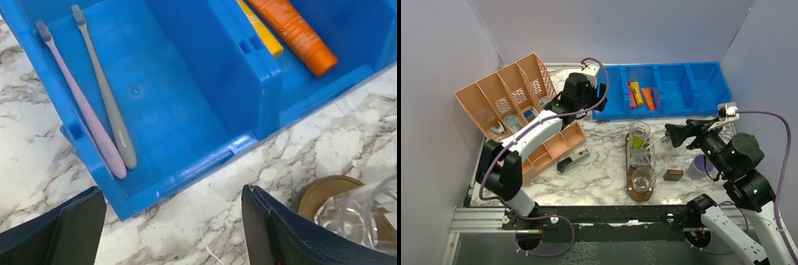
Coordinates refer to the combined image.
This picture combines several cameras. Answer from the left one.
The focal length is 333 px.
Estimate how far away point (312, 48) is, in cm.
36.5
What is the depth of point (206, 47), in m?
0.301
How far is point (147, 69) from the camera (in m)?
0.355
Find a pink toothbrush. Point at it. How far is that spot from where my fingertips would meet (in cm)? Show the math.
Where the fingertips would meet: at (172, 193), depth: about 14.9 cm
Pink toothbrush: at (80, 101), depth: about 33.0 cm
Forward = object depth - fingertip depth = 33.0 - 14.9 = 18.1 cm
Right of the fingertips: about -10.1 cm
Down from the fingertips: about -6.9 cm
Straight-line distance = sqrt(forward^2 + right^2 + down^2) = sqrt(18.1^2 + (-10.1)^2 + (-6.9)^2) = 21.8 cm
